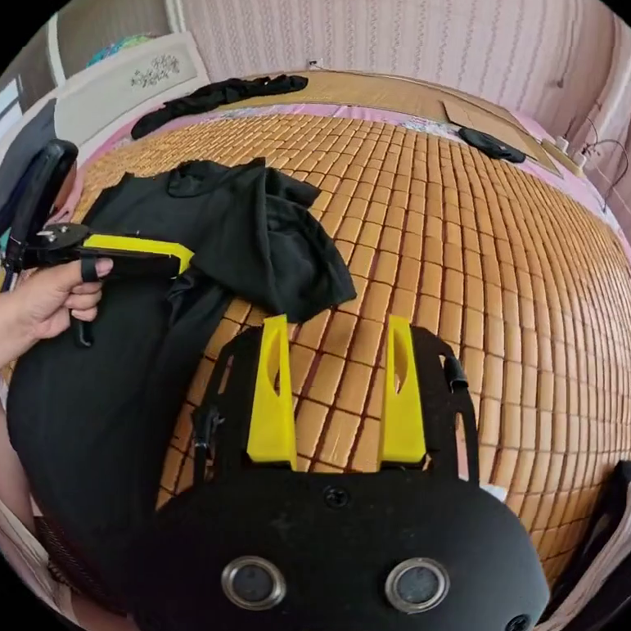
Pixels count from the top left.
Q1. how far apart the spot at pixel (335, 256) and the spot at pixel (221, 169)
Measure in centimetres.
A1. 28.0 centimetres

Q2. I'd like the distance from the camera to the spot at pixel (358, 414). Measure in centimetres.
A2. 16.7 centimetres

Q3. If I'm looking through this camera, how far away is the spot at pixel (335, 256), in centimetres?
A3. 21.7 centimetres

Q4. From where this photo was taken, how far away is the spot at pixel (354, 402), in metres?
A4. 0.172 metres

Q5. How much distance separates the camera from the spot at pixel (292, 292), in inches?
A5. 8.4 inches

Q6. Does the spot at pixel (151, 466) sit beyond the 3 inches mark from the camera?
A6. yes

